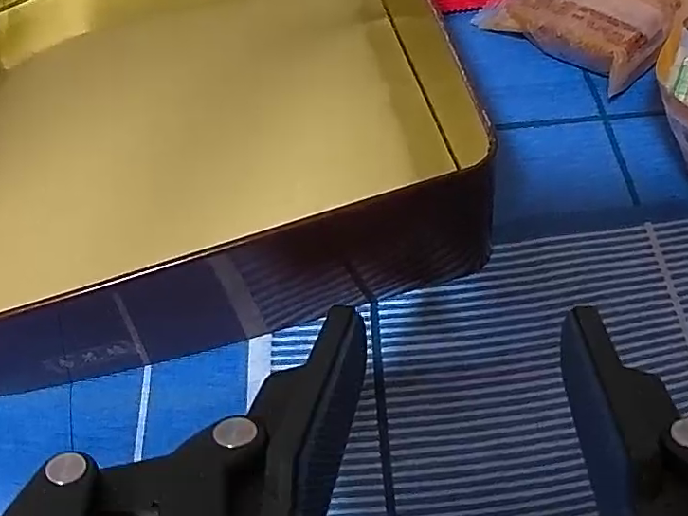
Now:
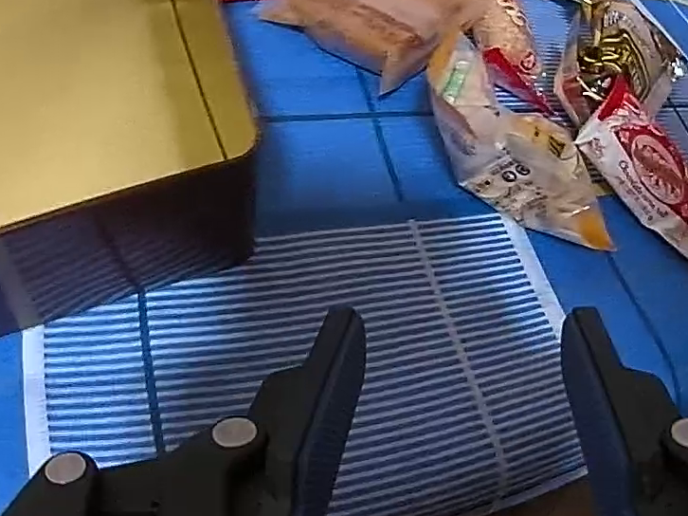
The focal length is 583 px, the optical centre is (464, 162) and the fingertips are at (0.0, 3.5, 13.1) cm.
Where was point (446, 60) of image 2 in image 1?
[673, 57]
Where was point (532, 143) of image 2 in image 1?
out of view
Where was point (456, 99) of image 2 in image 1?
[687, 96]
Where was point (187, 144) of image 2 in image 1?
[417, 156]
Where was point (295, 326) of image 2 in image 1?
[530, 333]
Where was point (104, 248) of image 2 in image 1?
[335, 259]
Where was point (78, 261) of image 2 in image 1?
[307, 272]
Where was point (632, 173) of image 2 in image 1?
out of view
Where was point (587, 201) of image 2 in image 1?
out of view
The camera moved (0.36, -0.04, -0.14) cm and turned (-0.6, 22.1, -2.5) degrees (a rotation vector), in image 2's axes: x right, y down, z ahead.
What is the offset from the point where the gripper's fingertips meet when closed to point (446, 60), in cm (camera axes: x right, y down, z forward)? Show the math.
In image 1: (673, 57)
Lens distortion: small
Corrected for the turn = (673, 57) rotated by (0.6, -22.1, 2.5) degrees = (444, 61)
Shift in x = 444 - 446 = -2 px, too small to triangulate
Depth ≈ 21.4 cm
Right of the camera = (x - centre x) * depth / focal length = (446 - 464) * 21.4 / 583 = -0.7 cm
Down from the camera = (y - centre y) * depth / focal length = (60 - 162) * 21.4 / 583 = -3.7 cm
From the fingertips = (right, down, depth) - fingertips = (-0.7, -3.7, 21.4) - (0.0, 3.5, 13.1) = (-0.7, -7.2, 8.3) cm
Between the fingers? no
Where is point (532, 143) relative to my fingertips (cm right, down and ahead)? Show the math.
In image 1: out of view, so can't triangulate
Depth ≈ 20.5 cm
Right of the camera = (x - centre x) * depth / focal length = (532 - 464) * 20.5 / 583 = 2.4 cm
Down from the camera = (y - centre y) * depth / focal length = (143 - 162) * 20.5 / 583 = -0.7 cm
From the fingertips = (right, down, depth) - fingertips = (2.4, -0.7, 20.5) - (0.0, 3.5, 13.1) = (2.4, -4.2, 7.4) cm
Between the fingers? no
